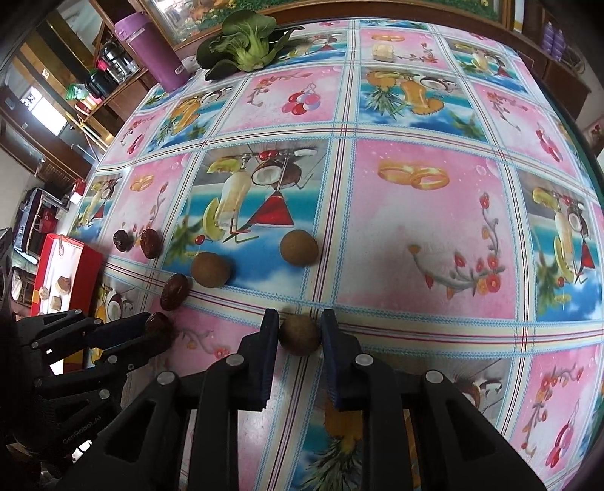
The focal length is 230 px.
### What's the distance from my viewpoint to the point at <450, 319>?
Approx. 0.110 metres.

### Depth to the point at <271, 306>, please.
Approx. 0.139 metres.

### I'd like the distance from the camera to the point at <250, 186>.
Approx. 0.175 metres.

### Say the depth of the point at <318, 223>.
Approx. 0.149 metres.

### Tell me how far into the scene the point at <382, 122> sits, measured from the camera.
Approx. 0.165 metres.

### What is the true 3D distance from the point at <318, 223> to the point at <175, 299>?
Approx. 0.112 metres.

### The point at <175, 299> closer than the point at <341, 99>?
Yes.

